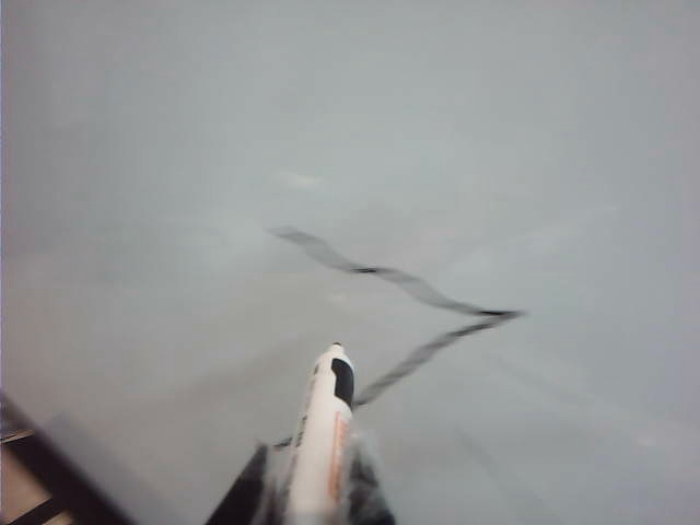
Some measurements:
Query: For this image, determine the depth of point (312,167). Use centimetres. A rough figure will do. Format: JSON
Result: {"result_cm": 60}
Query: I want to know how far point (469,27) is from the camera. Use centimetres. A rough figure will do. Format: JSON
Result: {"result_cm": 55}
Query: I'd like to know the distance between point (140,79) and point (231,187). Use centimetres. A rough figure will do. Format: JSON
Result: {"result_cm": 17}
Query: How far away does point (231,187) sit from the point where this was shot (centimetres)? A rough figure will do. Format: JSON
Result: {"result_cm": 62}
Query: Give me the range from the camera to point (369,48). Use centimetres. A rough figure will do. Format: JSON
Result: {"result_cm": 57}
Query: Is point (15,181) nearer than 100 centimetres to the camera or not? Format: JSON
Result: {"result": true}
